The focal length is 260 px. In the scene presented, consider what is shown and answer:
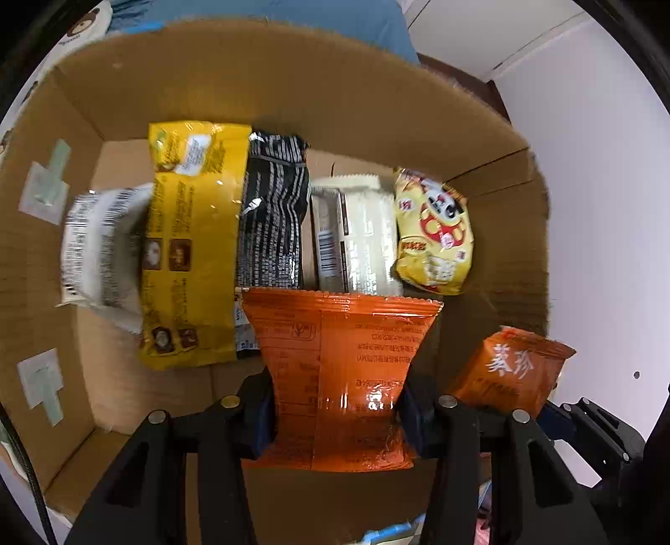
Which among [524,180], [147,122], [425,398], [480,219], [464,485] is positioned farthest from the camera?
[480,219]

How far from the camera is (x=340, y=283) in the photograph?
0.552 feet

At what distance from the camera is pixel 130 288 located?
0.112m

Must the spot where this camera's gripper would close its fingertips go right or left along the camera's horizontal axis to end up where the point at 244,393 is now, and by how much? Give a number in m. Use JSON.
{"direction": "left", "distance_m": 0.033}

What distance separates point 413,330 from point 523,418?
0.178 feet

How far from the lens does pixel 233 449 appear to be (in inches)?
2.39

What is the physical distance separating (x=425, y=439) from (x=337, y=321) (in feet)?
0.167

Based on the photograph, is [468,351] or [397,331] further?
[468,351]

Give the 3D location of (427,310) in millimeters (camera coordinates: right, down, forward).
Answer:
(33, 10, 90)

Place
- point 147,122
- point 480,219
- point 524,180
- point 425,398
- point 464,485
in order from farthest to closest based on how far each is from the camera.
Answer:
point 480,219 → point 524,180 → point 147,122 → point 425,398 → point 464,485

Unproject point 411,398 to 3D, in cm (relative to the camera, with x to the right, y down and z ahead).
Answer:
(2.7, 4.2, 8.5)

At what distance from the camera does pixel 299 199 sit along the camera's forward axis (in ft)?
0.506

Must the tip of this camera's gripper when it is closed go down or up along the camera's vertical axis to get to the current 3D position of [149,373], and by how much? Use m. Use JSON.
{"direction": "down", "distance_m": 0.030}

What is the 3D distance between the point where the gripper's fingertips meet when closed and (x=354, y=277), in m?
0.053

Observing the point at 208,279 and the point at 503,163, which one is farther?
the point at 503,163

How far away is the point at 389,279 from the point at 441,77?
13.4 cm

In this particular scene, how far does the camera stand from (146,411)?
5.48 inches

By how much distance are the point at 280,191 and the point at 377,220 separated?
67 millimetres

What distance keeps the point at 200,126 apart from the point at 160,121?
0.035 meters

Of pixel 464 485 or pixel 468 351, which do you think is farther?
pixel 468 351

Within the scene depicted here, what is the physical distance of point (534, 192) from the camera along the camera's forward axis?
5.55 inches

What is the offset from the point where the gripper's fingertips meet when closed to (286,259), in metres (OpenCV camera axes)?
(-0.029, -0.049, 0.020)

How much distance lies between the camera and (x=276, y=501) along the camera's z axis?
18.2 centimetres

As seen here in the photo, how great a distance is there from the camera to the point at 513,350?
3.76 inches

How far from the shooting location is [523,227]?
156 millimetres

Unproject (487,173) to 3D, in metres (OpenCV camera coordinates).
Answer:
(0.129, -0.095, 0.179)

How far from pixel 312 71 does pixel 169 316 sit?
6.17 inches
